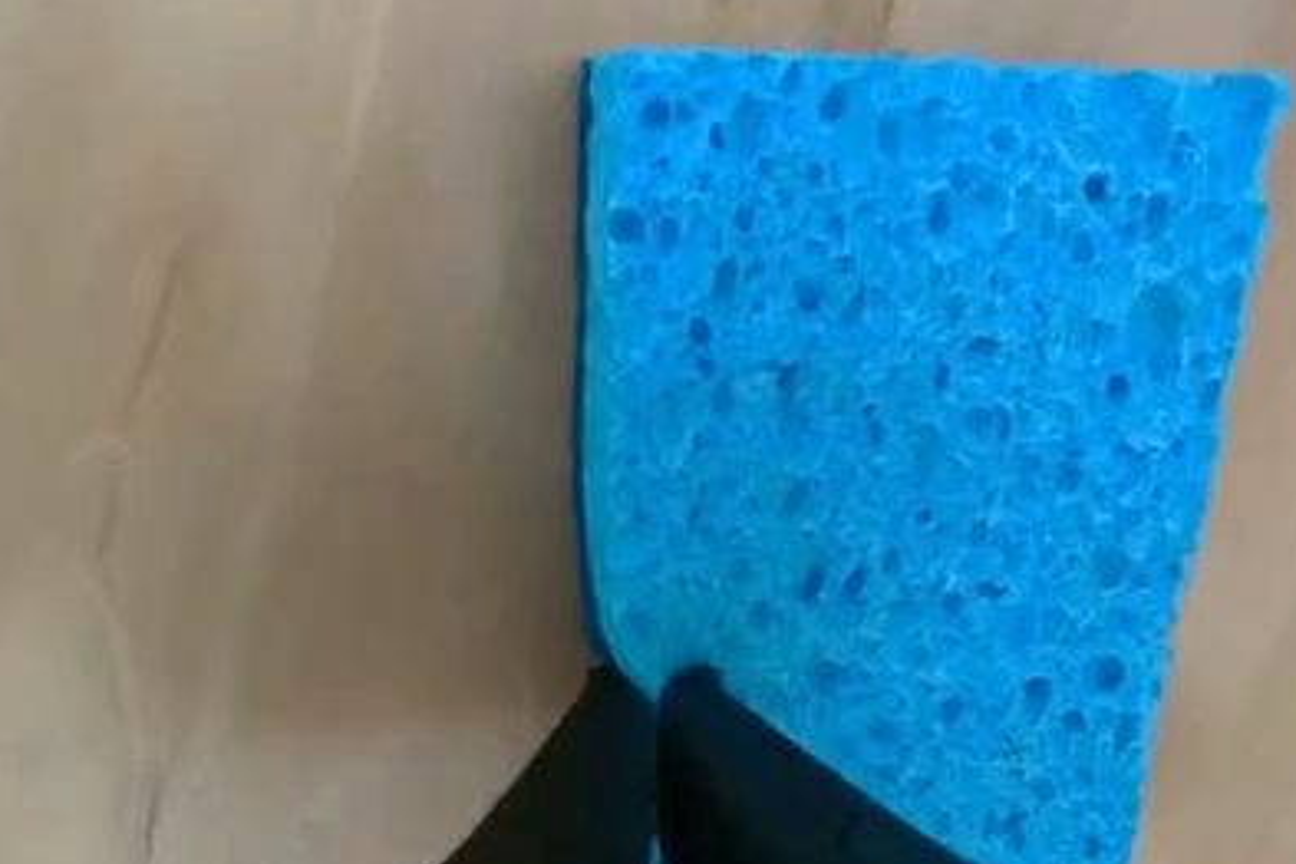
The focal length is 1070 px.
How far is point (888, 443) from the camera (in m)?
0.100
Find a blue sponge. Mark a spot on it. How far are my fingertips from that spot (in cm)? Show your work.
Where the fingertips would meet: at (658, 727), depth ~ 11.0 cm
Blue sponge: at (915, 463), depth ~ 10.1 cm
Ahead = object depth - fingertip depth = 10.1 - 11.0 = -0.9 cm
Right of the fingertips ~ 2.4 cm
Down from the fingertips ~ -2.6 cm
Straight-line distance = sqrt(ahead**2 + right**2 + down**2) = sqrt((-0.9)**2 + 2.4**2 + (-2.6)**2) = 3.7 cm
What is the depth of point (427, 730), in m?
0.108
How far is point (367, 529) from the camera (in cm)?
10.0
